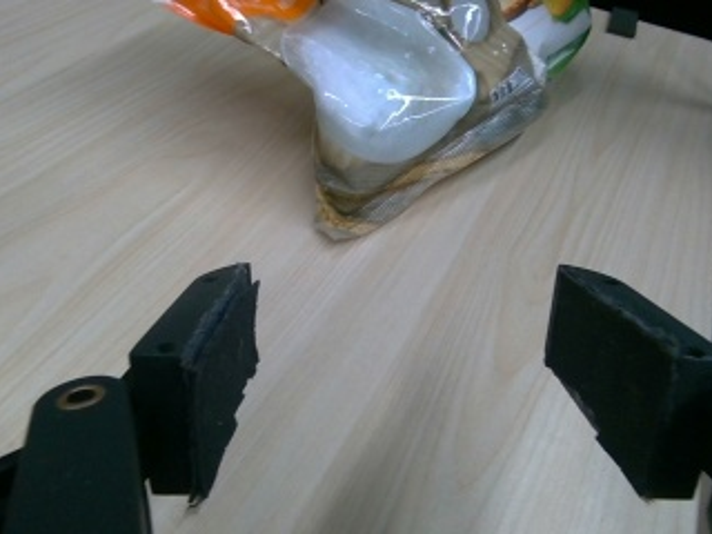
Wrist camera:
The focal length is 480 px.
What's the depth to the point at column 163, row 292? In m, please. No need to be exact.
Approx. 0.19 meters
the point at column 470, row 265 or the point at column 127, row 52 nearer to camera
The point at column 470, row 265
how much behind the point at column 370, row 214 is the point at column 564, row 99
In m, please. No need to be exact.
Approx. 0.08 meters
